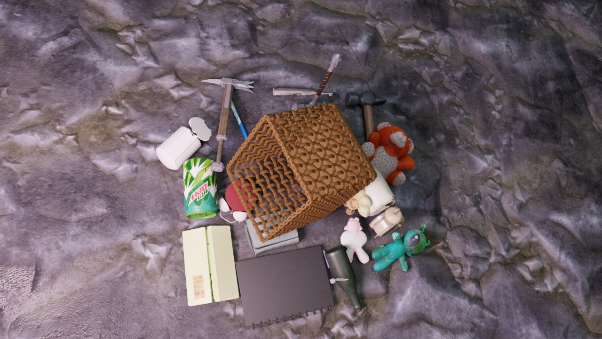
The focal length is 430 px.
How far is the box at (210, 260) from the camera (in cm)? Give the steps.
Edge pixels: (203, 226), (213, 301)
Real size parallel to the image plane ≈ 18.7 cm
Apparent size = √((213 - 203)² + (301 - 226)²) = 76 px
Depth = focal length × real size / apparent size = 430 × 18.7 / 76 = 105.8 cm
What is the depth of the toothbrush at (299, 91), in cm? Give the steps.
Edge pixels: (272, 91), (332, 92)
Real size parallel to the image plane ≈ 18.2 cm
Apparent size = √((332 - 272)² + (92 - 91)²) = 60 px
Depth = focal length × real size / apparent size = 430 × 18.2 / 60 = 130.4 cm
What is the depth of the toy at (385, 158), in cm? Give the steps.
Edge pixels: (368, 135), (405, 179)
Real size parallel to the image plane ≈ 16.4 cm
Apparent size = √((405 - 368)² + (179 - 135)²) = 57 px
Depth = focal length × real size / apparent size = 430 × 16.4 / 57 = 123.7 cm
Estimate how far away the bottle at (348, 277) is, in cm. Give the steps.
Edge pixels: (335, 246), (356, 311)
Real size parallel to the image plane ≈ 17.8 cm
Apparent size = √((356 - 335)² + (311 - 246)²) = 68 px
Depth = focal length × real size / apparent size = 430 × 17.8 / 68 = 112.6 cm
